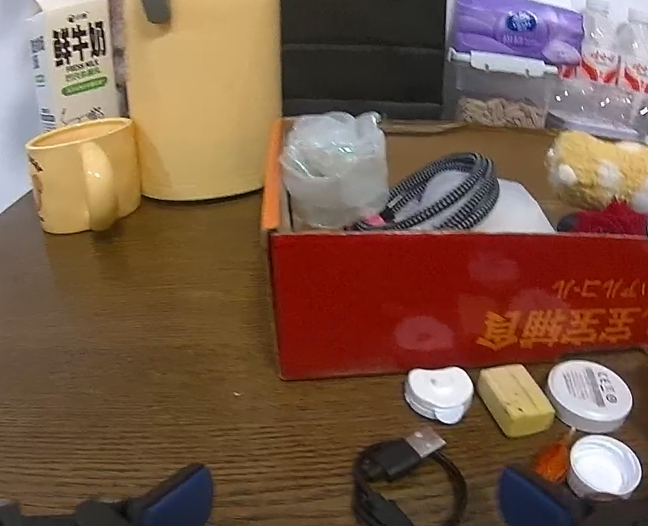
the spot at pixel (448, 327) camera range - 20.8 cm
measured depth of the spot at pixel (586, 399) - 18.8 cm
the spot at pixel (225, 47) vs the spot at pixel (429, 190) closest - The spot at pixel (429, 190)
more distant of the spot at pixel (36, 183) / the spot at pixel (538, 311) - The spot at pixel (36, 183)
